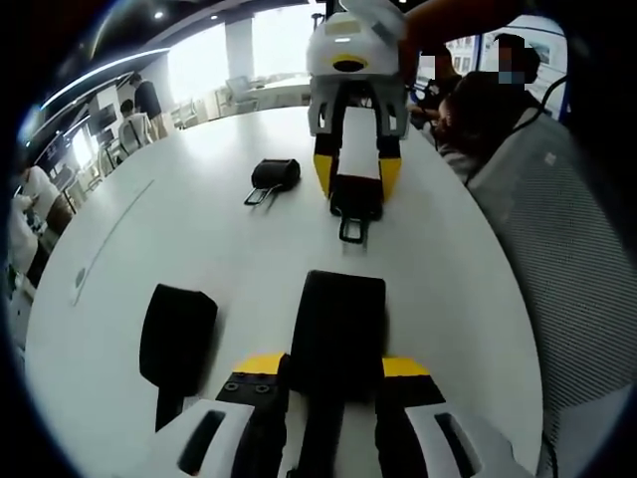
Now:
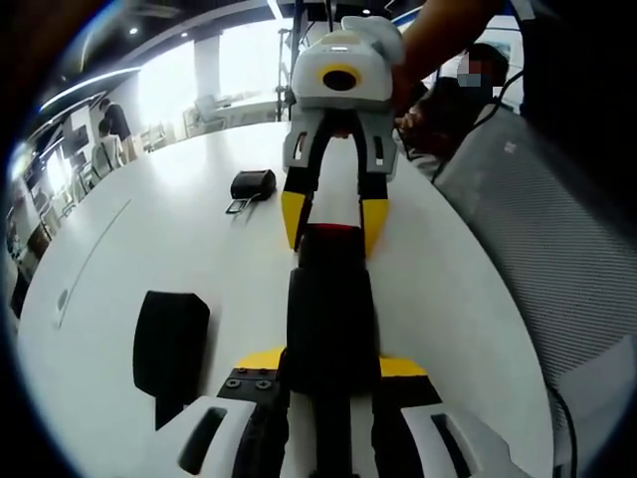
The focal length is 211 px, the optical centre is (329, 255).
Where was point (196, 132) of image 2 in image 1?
[228, 112]
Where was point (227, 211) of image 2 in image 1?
[246, 202]
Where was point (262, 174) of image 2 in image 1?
[285, 164]
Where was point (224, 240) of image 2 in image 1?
[241, 232]
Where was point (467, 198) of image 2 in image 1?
[500, 206]
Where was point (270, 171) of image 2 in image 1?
[294, 161]
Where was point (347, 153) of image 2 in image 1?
hidden
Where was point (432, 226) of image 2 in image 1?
[461, 235]
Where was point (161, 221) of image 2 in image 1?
[181, 206]
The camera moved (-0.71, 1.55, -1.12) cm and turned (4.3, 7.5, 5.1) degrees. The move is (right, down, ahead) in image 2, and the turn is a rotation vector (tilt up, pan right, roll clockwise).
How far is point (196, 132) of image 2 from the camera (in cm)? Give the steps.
Same point in image 1: (228, 112)
Lens distortion: too large to triangulate
Estimated depth ≈ 288.3 cm
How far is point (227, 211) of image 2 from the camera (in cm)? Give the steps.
Same point in image 1: (246, 202)
Lens distortion: too large to triangulate
Estimated depth ≈ 21.6 cm
